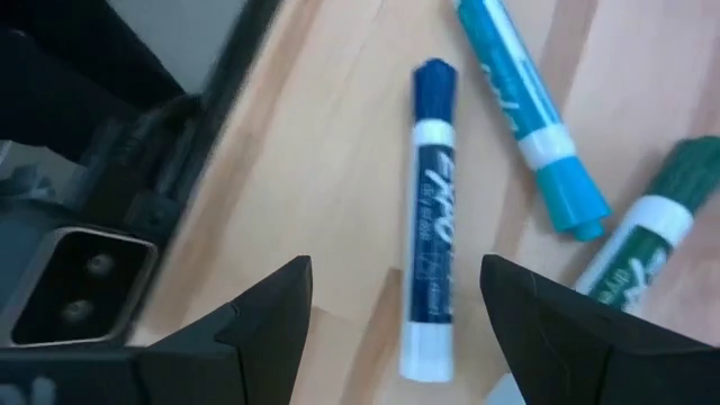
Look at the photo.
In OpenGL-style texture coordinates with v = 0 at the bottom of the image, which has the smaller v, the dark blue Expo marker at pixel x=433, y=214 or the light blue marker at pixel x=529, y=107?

The dark blue Expo marker

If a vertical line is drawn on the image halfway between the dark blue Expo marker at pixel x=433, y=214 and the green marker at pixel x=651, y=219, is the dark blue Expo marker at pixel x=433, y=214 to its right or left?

Left

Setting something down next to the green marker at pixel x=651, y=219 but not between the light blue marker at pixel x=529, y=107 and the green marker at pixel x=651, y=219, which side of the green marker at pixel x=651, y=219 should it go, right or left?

Right

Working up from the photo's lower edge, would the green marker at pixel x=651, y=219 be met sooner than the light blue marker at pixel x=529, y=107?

Yes

